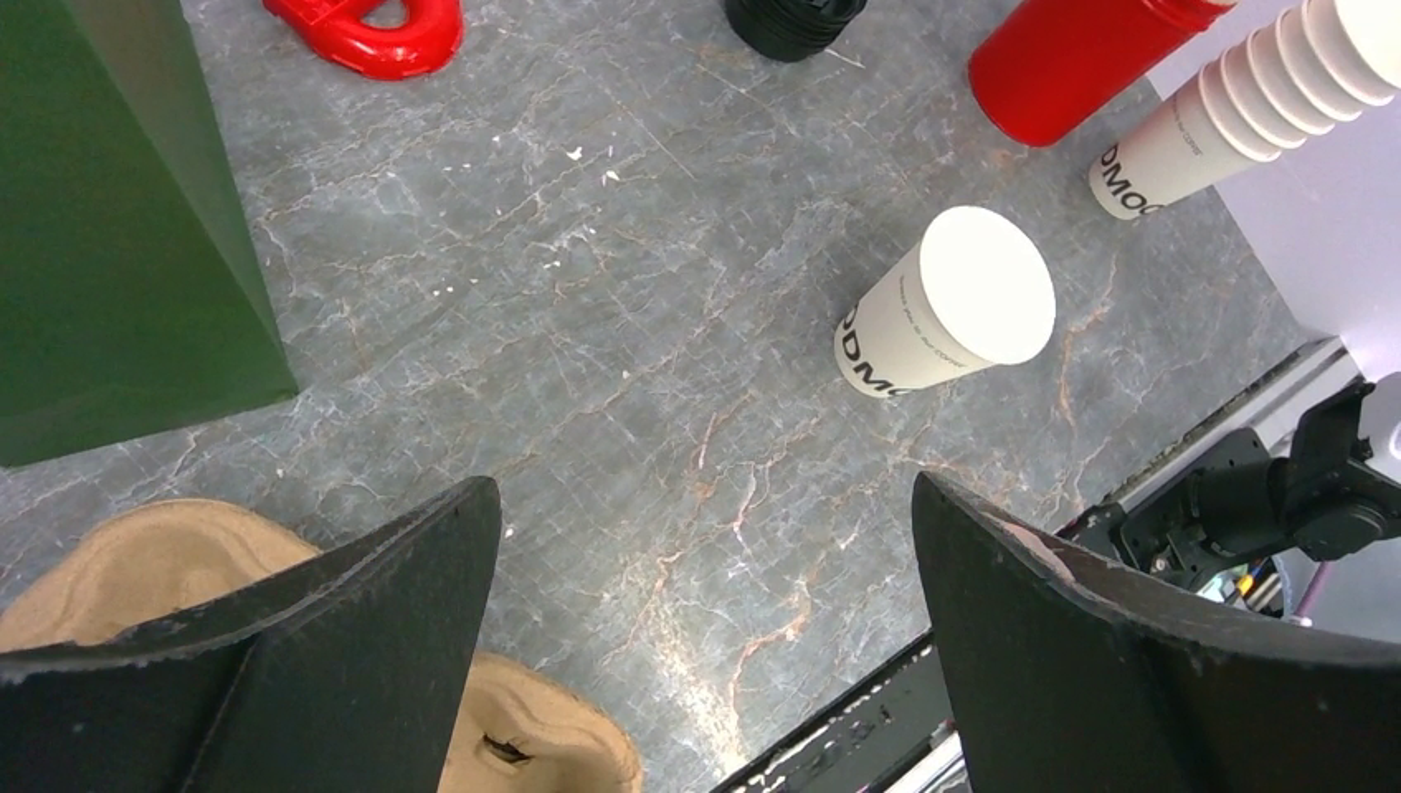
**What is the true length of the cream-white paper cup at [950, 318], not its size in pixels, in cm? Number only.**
12.2

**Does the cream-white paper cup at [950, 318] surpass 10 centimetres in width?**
No

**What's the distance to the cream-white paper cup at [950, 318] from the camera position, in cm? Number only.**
35.6

